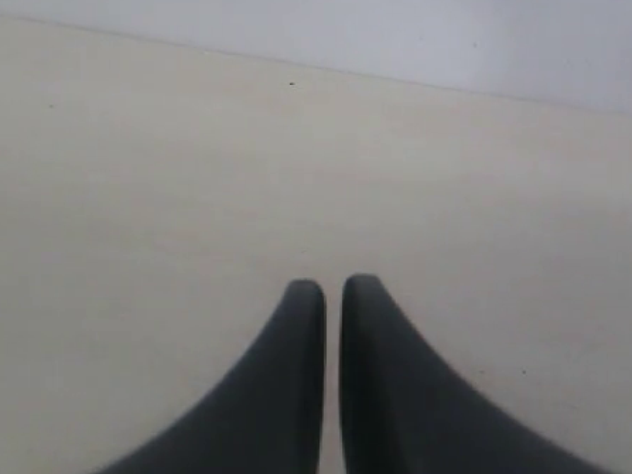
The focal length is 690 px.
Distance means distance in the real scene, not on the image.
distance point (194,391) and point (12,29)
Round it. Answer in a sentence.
A straight line from point (194,391) to point (12,29) would be 47 centimetres long.
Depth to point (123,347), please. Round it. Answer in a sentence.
Point (123,347) has a depth from the camera of 36 centimetres.
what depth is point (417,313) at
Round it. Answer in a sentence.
Along the camera's viewing axis, point (417,313) is 41 centimetres out.
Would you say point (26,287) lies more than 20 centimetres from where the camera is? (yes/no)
Yes.
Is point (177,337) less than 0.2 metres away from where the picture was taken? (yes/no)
No.
